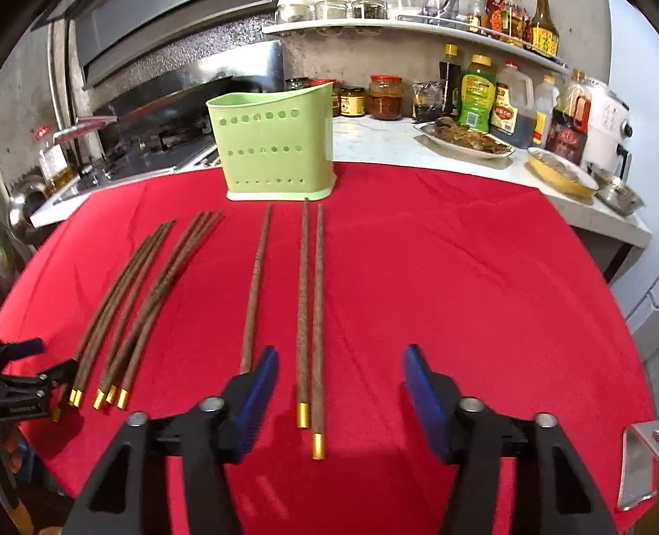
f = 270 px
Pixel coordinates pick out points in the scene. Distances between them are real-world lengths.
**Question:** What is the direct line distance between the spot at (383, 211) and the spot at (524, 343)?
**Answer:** 20.0 cm

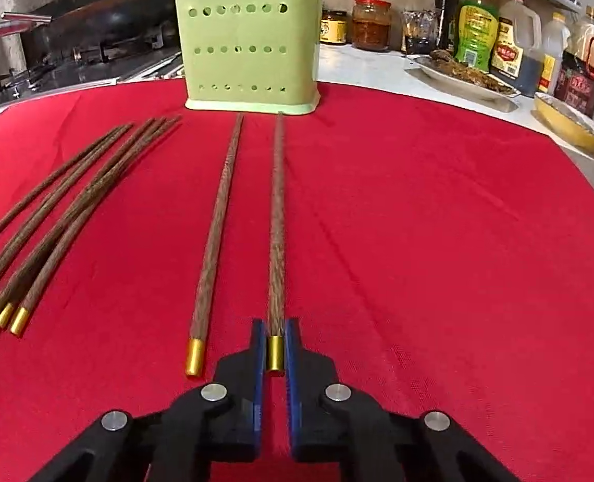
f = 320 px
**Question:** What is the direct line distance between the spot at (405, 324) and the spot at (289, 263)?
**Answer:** 6.5 cm

